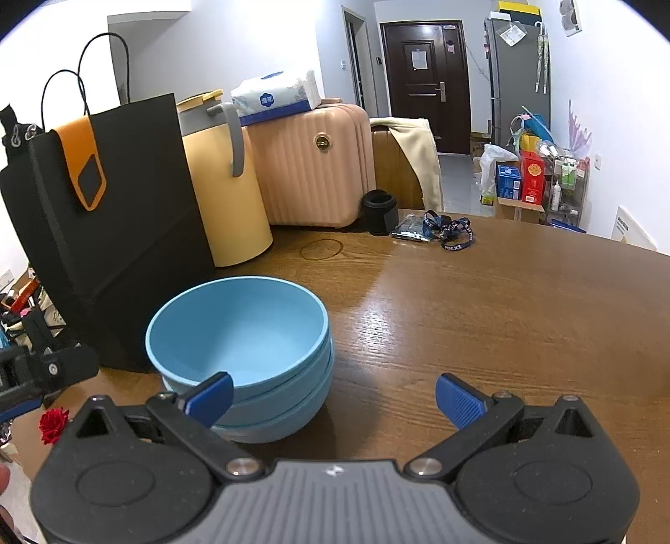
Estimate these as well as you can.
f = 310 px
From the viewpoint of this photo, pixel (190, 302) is 0.9ft away.
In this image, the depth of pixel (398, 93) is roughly 12.9ft.
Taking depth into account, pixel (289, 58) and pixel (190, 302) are 9.6ft apart.
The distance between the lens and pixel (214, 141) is 1.4ft.
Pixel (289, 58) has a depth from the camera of 7.1ft.
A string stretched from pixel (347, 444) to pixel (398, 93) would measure 16.5ft.
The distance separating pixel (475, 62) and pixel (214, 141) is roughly 15.5ft.
